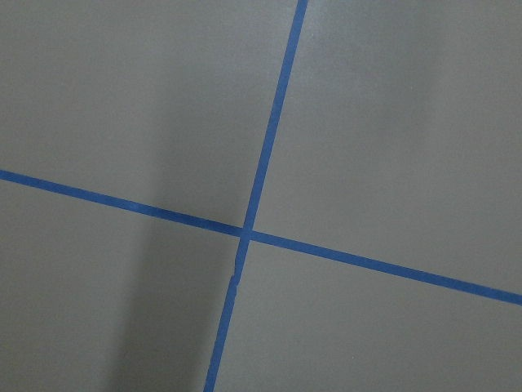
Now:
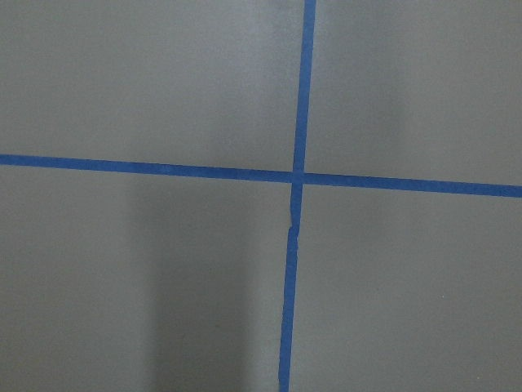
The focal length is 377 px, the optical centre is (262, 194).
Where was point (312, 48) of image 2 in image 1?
[277, 123]
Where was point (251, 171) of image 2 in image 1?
[207, 220]
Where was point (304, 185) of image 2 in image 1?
[250, 241]
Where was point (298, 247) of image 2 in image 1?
[236, 294]
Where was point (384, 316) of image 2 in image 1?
[300, 365]
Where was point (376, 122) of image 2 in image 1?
[321, 197]
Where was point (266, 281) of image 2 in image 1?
[204, 318]
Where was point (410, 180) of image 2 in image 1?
[341, 253]
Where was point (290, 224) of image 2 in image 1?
[233, 273]
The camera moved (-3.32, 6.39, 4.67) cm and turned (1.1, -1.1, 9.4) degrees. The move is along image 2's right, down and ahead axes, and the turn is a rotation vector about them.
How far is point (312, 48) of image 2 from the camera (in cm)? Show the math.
Same point in image 1: (277, 123)
Lens distortion: small
Corrected for the turn = (277, 123) rotated by (-1.1, 1.1, -9.4) degrees = (273, 128)
Shift in y = 128 - 48 = 80 px
Pixels from centre = 128 - 194 = -66 px
Depth = (focal length * move down - pixels from centre * move ahead) / shift = (377 * 6.39 - (-66) * 4.67) / 80 = (2409.03 - (-308.22)) / 80 = 2717.25 / 80 = 34.0 cm
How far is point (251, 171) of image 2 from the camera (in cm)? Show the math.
Same point in image 1: (207, 220)
Lens distortion: small
Corrected for the turn = (207, 220) rotated by (-1.1, 1.1, -9.4) degrees = (220, 235)
Shift in y = 235 - 171 = 64 px
Pixels from centre = 235 - 194 = 41 px
Depth = (focal length * move down - pixels from centre * move ahead) / shift = (377 * 6.39 - 41 * 4.67) / 64 = (2409.03 - 191.47) / 64 = 2217.56 / 64 = 34.6 cm
